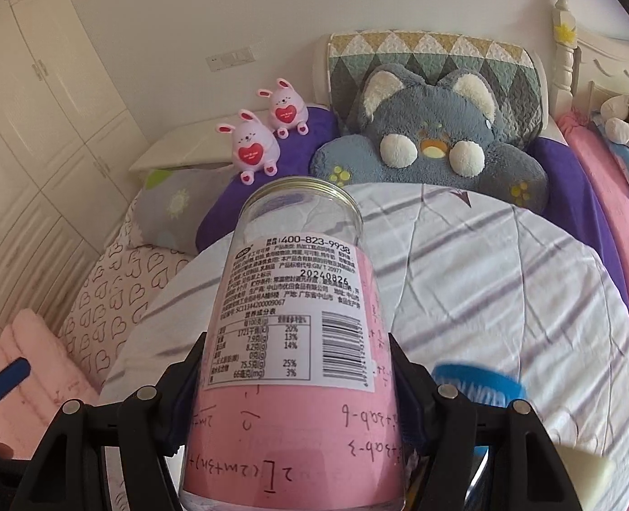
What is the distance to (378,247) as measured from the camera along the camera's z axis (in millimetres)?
250

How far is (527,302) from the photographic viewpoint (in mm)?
182

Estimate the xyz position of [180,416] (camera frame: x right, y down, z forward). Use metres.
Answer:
(-0.039, 0.048, 0.065)

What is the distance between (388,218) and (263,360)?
0.745 ft

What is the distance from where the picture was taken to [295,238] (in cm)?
9.6

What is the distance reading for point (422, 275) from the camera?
223mm

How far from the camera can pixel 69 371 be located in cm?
52.8

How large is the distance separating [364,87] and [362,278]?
0.790 meters

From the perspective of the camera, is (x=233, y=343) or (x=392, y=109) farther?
(x=392, y=109)

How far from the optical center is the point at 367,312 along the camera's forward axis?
3.51 inches

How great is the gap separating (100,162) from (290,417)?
194.8 centimetres

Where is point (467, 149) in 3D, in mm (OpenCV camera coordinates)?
(378, -261, 577)

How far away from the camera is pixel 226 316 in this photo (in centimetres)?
8.4

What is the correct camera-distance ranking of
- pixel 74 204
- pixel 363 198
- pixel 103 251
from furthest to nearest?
pixel 103 251
pixel 74 204
pixel 363 198

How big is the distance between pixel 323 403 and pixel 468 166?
698 mm

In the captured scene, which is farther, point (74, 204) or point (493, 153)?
point (74, 204)

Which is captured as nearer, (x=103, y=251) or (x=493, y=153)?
(x=493, y=153)

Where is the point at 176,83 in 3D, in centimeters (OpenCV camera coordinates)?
(-71.7, -93.9, 116.1)

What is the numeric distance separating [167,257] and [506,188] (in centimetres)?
112.2

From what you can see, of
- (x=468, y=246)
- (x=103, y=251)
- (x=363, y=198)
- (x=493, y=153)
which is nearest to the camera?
(x=468, y=246)

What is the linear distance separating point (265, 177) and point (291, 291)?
0.574m

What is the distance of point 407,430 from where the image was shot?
70mm

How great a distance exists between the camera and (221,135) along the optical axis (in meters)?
1.129
